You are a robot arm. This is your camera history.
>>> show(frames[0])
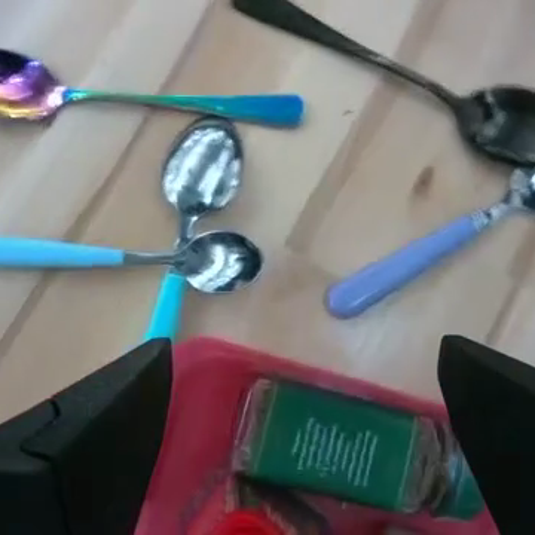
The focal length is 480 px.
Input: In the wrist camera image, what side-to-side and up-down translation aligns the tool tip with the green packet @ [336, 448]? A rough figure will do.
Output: Shift 20mm right and 78mm down.
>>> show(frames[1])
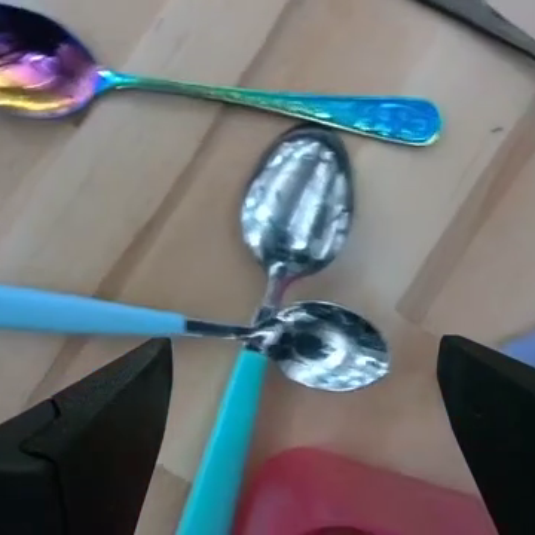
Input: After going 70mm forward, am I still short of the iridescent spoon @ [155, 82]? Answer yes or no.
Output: yes
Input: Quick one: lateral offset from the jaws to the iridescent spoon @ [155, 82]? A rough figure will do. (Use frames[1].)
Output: I'd say 48mm left.
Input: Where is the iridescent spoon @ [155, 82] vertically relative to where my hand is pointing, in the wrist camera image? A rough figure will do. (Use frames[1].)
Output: Go 61mm up.
